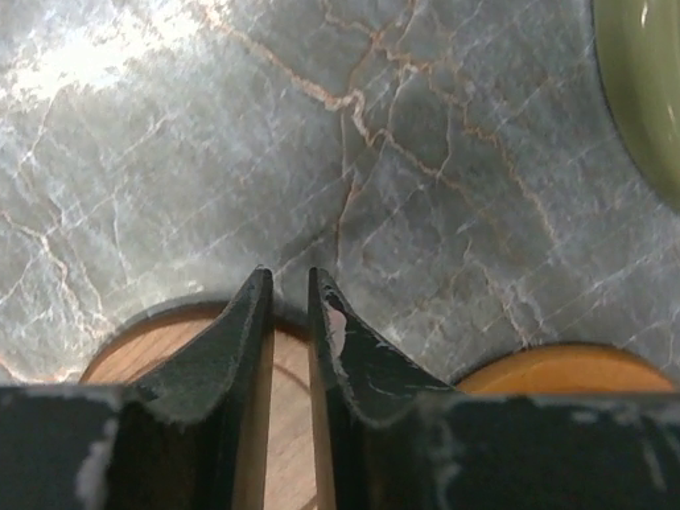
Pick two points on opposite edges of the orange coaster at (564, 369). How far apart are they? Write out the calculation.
True span ≈ 5.0 cm
Edges: (479, 369), (656, 369)
Span in the image = 656 − 479 = 177 px
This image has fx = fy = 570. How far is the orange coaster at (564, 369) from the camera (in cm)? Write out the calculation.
Depth = focal length × true span / span in the image = 570 × 5.0 / 177 = 16.1 cm
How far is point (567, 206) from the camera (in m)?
0.153
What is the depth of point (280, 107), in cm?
14.4
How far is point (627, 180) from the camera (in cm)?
15.1
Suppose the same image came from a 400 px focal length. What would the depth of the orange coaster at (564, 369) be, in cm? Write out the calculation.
Depth = focal length × true span / span in the image = 400 × 5.0 / 177 = 11.3 cm
